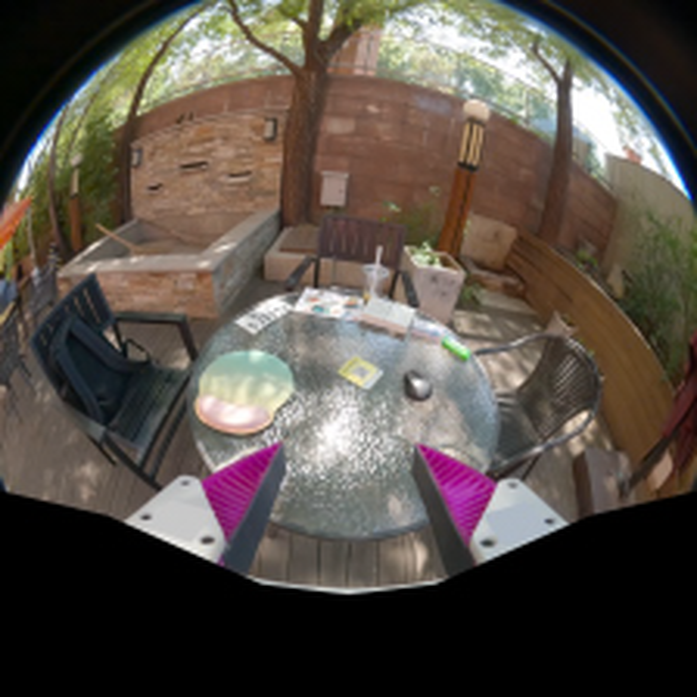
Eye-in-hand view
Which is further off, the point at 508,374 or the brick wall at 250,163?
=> The brick wall at 250,163
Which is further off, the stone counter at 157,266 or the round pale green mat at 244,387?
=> The stone counter
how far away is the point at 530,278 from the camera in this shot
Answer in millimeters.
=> 2857 mm
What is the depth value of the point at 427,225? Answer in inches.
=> 127.0 in
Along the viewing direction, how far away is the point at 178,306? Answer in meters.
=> 1.857 m
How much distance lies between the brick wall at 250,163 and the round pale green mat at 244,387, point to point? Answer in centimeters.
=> 327.9 cm
